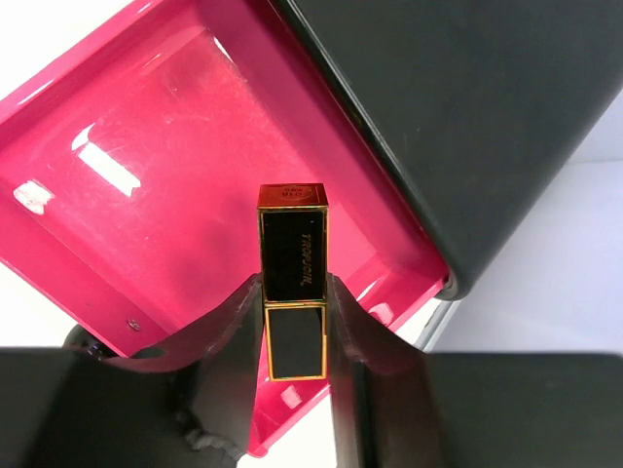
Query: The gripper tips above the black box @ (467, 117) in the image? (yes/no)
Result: No.
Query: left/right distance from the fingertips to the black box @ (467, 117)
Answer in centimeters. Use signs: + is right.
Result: +6.9
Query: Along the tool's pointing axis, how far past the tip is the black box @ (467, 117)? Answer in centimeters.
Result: 5.5
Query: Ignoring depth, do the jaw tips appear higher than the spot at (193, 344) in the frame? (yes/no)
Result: Yes.
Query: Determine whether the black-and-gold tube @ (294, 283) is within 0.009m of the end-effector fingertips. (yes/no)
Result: No.
